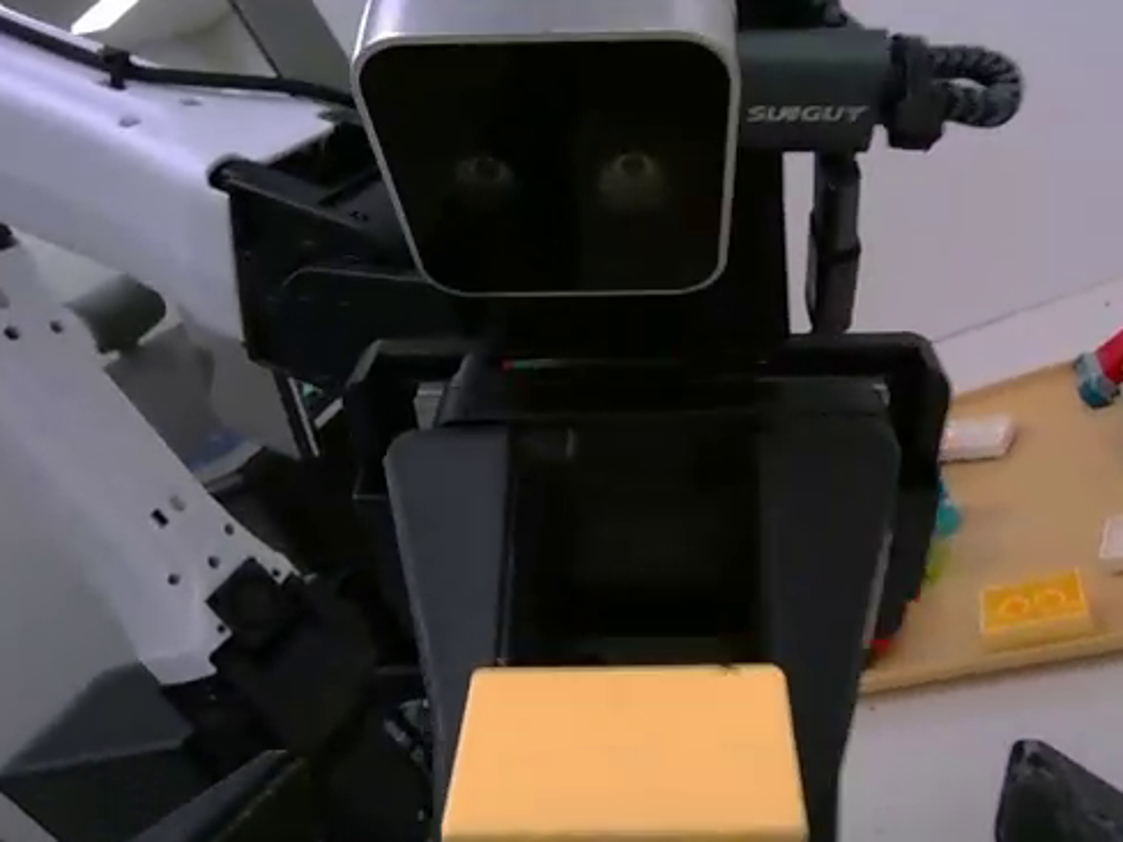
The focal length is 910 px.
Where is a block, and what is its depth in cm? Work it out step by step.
Location: (629, 790)
Edges: (442, 836), (806, 836)
Size in pixels = 806 - 442 = 364 px
Actual size ≈ 3.2 cm
Distance = focal length × actual size / size in pixels = 910 × 3.2 / 364 = 8.0 cm
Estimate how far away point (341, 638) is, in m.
0.443
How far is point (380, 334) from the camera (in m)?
0.222
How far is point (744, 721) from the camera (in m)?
0.087
